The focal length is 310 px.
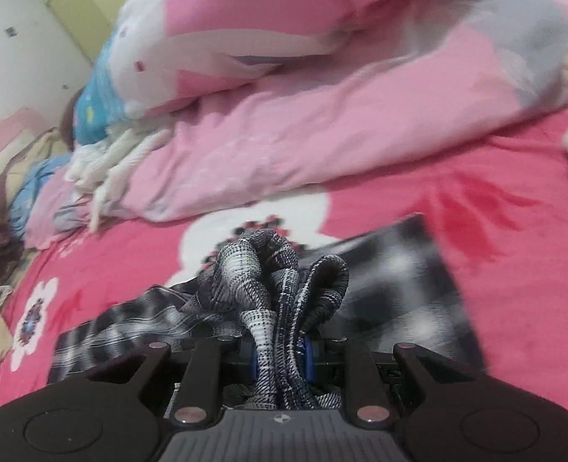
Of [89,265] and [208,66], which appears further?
[89,265]

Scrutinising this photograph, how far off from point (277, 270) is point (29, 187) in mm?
1256

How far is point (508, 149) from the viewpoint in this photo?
236 mm

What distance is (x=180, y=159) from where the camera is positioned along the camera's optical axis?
43.6 cm

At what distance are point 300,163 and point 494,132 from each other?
0.207m

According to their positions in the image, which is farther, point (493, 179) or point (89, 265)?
point (89, 265)

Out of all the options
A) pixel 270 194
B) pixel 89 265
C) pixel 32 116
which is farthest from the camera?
pixel 32 116

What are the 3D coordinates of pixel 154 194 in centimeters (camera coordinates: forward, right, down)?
(43.4, -19.1, -5.6)

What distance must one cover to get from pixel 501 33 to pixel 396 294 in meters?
0.316

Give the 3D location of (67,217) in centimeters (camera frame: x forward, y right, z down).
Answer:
(65.9, -55.0, -4.1)

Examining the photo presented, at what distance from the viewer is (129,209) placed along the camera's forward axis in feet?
1.569

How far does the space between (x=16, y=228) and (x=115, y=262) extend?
83.0cm

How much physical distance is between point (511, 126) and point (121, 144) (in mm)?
638

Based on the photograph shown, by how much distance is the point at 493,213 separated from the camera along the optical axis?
0.211 metres

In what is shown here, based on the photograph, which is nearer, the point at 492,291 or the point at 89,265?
the point at 492,291

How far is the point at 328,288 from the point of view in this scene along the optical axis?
117mm

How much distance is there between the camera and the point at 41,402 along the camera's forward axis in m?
0.045

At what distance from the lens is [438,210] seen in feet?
0.788

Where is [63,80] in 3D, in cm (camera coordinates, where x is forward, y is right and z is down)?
(147.8, -141.2, -99.8)

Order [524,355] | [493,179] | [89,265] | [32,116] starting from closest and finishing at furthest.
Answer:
[524,355] < [493,179] < [89,265] < [32,116]

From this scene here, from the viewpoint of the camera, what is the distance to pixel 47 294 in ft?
1.808

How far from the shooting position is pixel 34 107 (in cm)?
125.0

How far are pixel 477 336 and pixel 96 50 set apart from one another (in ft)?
8.013
